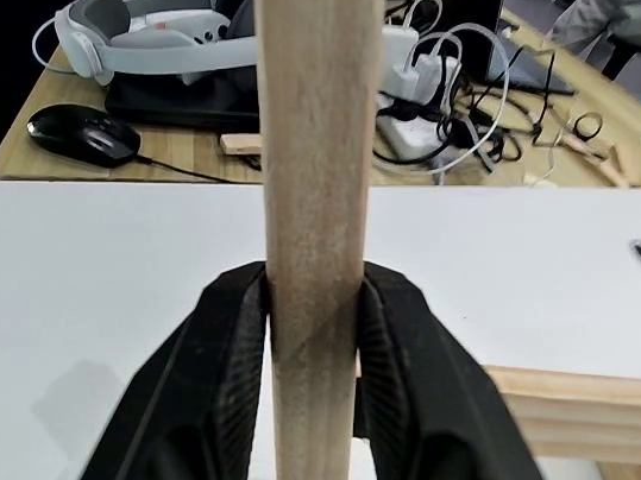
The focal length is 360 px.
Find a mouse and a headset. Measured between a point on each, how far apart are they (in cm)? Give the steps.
Mouse: pixel (83, 132), depth: about 36.9 cm
Headset: pixel (149, 20), depth: about 48.4 cm
Offset in the image plane: about 19.2 cm
Depth offset = 48.4 - 36.9 = 11.5 cm
Distance = sqrt(offset in the image plane^2 + depth offset^2) = sqrt(19.2^2 + 11.5^2) = 22.4 cm
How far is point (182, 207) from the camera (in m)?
0.355
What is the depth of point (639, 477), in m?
0.242
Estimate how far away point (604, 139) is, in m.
0.693
